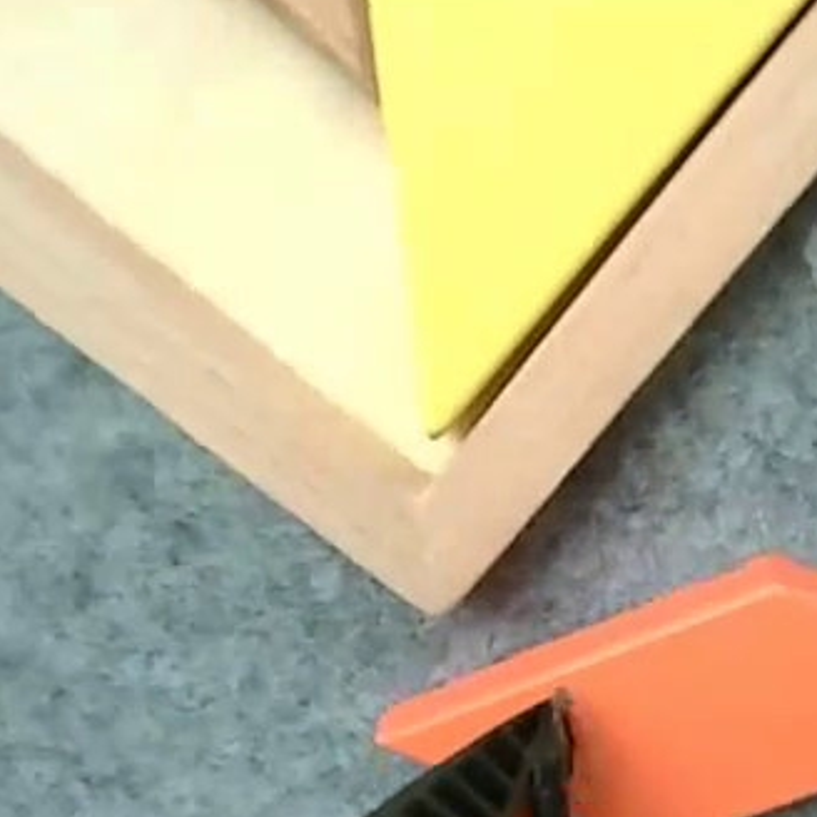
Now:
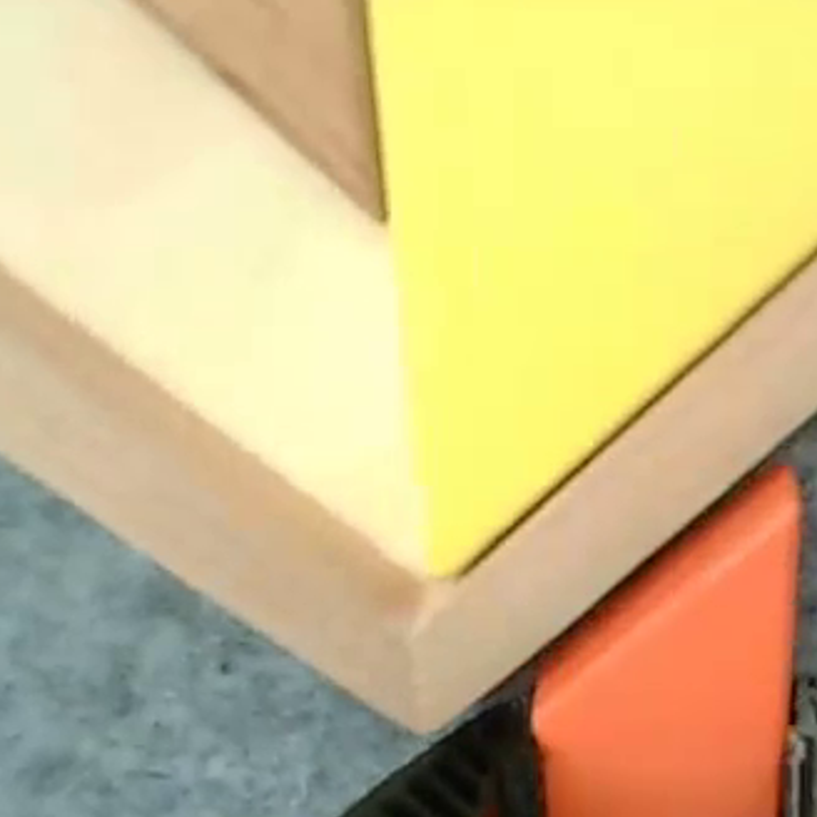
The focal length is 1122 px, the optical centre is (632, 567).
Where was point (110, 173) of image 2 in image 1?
[116, 69]
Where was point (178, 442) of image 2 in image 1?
[147, 297]
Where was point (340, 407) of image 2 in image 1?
[287, 278]
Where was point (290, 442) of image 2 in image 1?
[243, 309]
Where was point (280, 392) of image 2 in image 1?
[238, 263]
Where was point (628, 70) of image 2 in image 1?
out of view
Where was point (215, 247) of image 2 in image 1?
[193, 132]
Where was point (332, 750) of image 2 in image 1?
[271, 652]
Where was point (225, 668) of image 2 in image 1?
[178, 558]
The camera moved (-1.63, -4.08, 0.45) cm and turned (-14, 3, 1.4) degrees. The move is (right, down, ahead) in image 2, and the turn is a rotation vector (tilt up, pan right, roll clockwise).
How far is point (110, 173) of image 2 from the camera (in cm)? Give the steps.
Match in image 1: (116, 69)
Lens distortion: small
Corrected for the turn = (116, 69) rotated by (14, -3, -1.4) degrees = (-66, -313)
Shift in y = -313 − 173 = -486 px
Pixels from centre = -313 − 567 = -880 px
Depth = (focal length × move down − pixels from centre × move ahead) / shift = (1122 × (-4.08) − (-880) × 0.45) / (-486) = (-4577.76 − (-396)) / (-486) = -4181.76 / (-486) = 8.6 cm
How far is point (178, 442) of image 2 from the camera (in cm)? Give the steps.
Match in image 1: (147, 297)
Lens distortion: small
Corrected for the turn = (147, 297) rotated by (14, -3, -1.4) degrees = (13, -15)
Shift in y = -15 − 442 = -457 px
Pixels from centre = -15 − 567 = -582 px
Depth = (focal length × move down − pixels from centre × move ahead) / shift = (1122 × (-4.08) − (-582) × 0.45) / (-457) = (-4577.76 − (-261.9)) / (-457) = -4315.86 / (-457) = 9.4 cm
